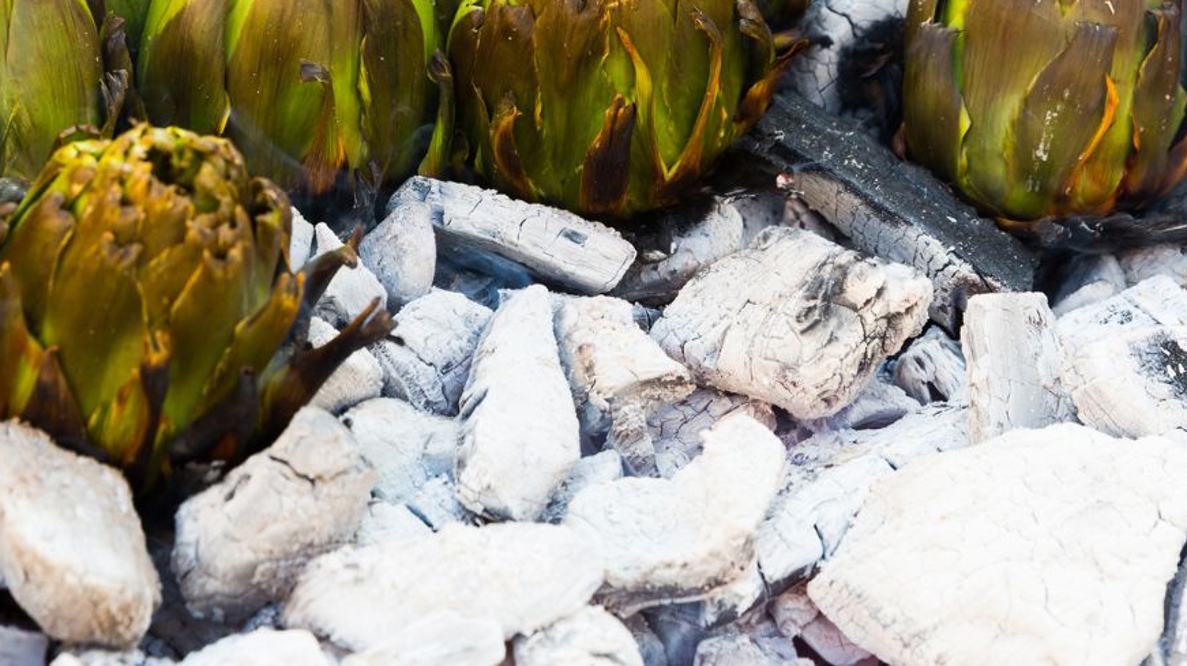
In this image, the depth of the artichoke at (139,305) is roughly 60.4cm.
Seen from the camera, the white ash at (793,320) lies at a depth of 69.6cm.
From the viewpoint of this photo, the surface at (297,127) is 70.3cm away.
In this image, the depth of the surface at (939,196) is roughly 76.2cm.
distance from the white ash at (793,320) to the artichoke at (139,305) is roughly 18.6cm
